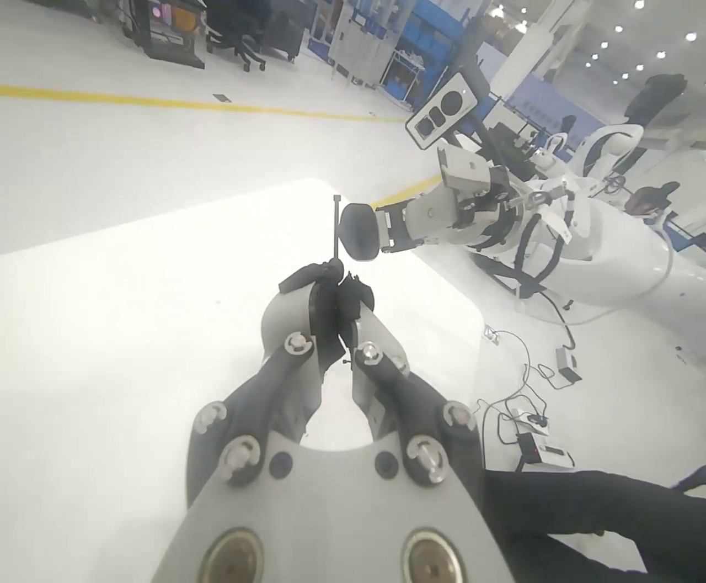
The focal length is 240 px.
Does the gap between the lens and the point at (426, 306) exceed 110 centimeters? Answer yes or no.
No
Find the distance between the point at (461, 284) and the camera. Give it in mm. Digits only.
2064
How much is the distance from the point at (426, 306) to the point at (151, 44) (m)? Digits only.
3.006
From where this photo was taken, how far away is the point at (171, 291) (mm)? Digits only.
339
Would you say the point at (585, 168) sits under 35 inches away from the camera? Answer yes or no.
No
